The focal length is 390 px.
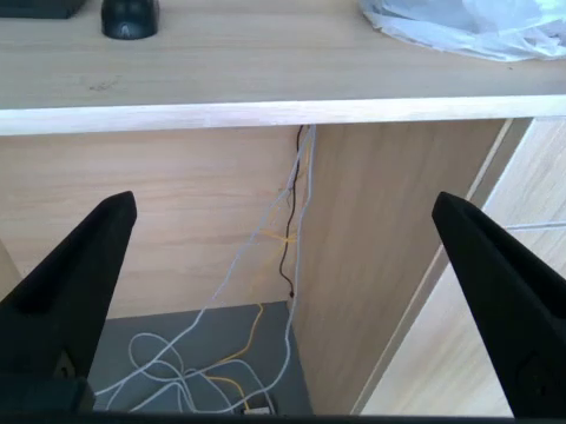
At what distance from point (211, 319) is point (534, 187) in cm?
97.6

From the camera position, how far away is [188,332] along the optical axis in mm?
1139

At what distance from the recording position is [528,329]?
0.292ft

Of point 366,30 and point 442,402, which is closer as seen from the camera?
point 366,30

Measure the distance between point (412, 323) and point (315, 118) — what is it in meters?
0.356

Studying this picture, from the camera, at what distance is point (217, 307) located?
47.58 inches

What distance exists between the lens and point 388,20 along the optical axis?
0.395 metres

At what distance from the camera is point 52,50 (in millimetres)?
327

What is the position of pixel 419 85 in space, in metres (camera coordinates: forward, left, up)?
(0.313, -0.105, 0.099)

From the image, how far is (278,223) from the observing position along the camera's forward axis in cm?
101.1

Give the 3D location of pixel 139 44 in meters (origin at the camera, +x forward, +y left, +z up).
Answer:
(0.349, 0.130, 0.153)

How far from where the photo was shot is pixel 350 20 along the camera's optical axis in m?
0.438

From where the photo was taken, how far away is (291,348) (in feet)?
3.736

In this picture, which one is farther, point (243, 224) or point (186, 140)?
point (243, 224)

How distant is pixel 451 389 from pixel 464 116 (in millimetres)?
597

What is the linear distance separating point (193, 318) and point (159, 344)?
0.402 ft

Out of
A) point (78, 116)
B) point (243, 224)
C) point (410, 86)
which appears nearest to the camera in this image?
point (78, 116)

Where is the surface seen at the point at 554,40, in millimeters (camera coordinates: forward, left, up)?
(361, -238, 151)

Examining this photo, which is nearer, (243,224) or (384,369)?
(384,369)

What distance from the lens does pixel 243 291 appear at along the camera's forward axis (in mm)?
1187

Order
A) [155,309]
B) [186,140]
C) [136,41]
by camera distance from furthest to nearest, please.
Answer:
[155,309] > [186,140] > [136,41]

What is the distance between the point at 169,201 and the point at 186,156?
13.4cm
